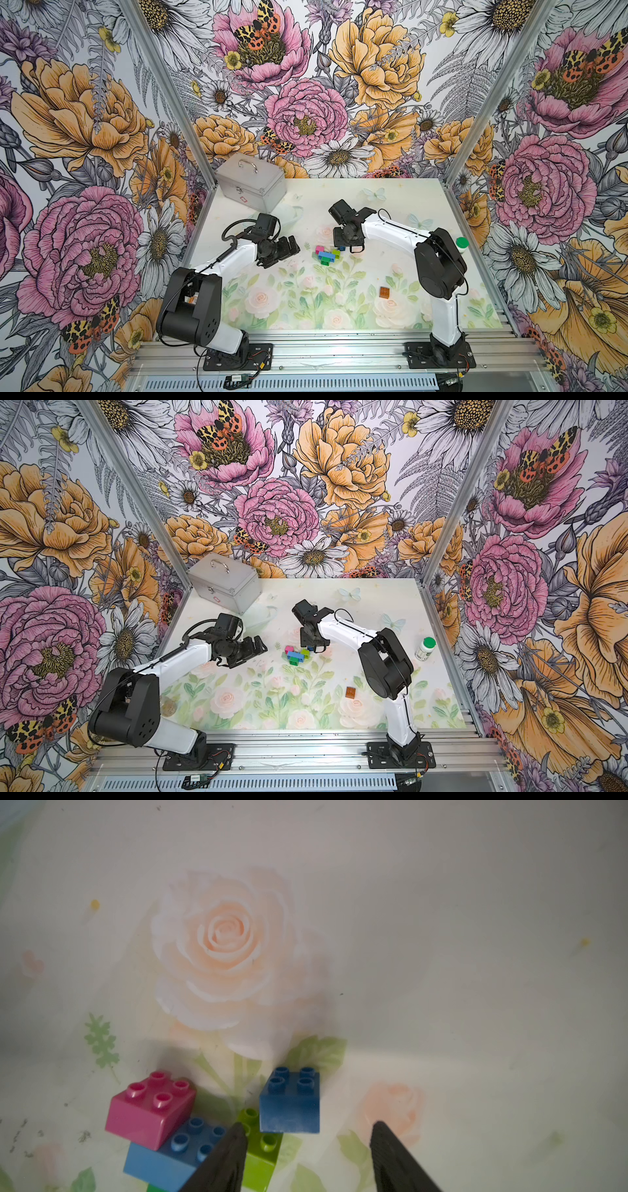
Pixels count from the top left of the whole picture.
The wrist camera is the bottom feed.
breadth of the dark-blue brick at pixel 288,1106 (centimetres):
3
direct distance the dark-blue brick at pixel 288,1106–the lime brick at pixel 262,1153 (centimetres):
4
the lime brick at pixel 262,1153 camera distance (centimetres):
13
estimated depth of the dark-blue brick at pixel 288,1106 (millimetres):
115
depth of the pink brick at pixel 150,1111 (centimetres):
13
